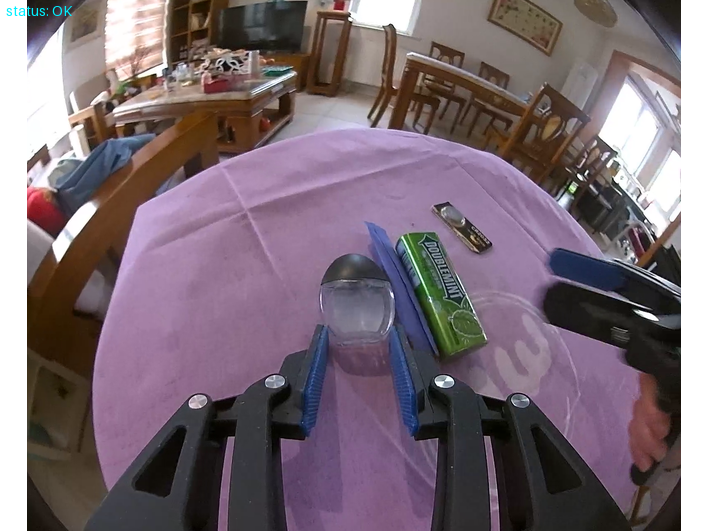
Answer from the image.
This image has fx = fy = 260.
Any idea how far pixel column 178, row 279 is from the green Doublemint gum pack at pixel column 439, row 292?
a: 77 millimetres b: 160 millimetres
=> b: 160 millimetres
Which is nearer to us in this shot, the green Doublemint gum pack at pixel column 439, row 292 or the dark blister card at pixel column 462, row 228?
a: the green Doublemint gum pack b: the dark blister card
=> a: the green Doublemint gum pack
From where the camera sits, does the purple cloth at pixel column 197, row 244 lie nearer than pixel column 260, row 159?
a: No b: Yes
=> b: Yes
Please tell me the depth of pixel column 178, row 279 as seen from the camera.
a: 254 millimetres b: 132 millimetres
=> b: 132 millimetres
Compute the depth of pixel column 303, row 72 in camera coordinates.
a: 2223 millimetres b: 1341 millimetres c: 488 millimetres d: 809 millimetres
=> a: 2223 millimetres
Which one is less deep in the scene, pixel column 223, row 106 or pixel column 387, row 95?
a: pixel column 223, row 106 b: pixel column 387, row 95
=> a: pixel column 223, row 106
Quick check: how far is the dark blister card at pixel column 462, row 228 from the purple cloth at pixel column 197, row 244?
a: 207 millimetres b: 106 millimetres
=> a: 207 millimetres
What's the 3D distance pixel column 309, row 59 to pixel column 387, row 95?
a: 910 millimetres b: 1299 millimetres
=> b: 1299 millimetres
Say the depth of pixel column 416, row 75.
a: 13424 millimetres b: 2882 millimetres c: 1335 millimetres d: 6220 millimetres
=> c: 1335 millimetres
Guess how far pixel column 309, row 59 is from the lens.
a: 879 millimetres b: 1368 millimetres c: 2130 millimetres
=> c: 2130 millimetres
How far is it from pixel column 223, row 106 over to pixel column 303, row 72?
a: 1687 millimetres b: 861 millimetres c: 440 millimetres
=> a: 1687 millimetres
